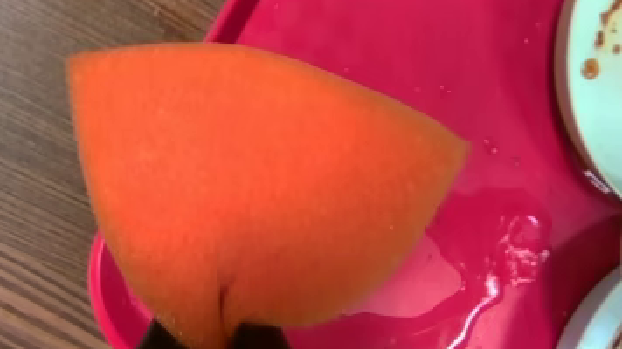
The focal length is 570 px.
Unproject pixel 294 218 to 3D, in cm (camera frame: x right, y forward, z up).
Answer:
(-0.3, 9.4, -0.7)

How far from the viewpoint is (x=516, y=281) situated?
1.018ft

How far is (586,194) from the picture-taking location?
0.323 metres

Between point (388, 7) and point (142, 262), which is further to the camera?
point (388, 7)

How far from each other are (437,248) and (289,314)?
21.5cm

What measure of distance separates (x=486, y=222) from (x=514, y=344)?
64 millimetres

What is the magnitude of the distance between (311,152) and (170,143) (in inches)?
0.95

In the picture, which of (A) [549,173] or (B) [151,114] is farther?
(A) [549,173]

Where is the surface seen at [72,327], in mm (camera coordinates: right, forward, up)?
(-102, 235, -65)

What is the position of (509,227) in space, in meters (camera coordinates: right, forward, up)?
(0.097, 0.307, -0.026)

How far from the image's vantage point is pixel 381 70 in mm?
278

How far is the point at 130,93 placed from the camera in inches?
3.65

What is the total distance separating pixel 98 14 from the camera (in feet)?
0.757

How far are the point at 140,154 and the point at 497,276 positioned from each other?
9.94 inches

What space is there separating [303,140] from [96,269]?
0.164 metres

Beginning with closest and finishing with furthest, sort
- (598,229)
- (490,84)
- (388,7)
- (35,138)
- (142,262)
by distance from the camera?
(142,262), (35,138), (388,7), (490,84), (598,229)

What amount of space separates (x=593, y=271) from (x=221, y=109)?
288 millimetres

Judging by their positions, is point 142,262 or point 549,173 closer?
point 142,262

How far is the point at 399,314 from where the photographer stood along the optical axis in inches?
11.34

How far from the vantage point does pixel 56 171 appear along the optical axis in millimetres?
229

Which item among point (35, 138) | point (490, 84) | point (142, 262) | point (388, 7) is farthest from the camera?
point (490, 84)

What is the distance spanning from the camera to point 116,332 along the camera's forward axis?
22.9cm

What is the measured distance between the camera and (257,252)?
8.9cm
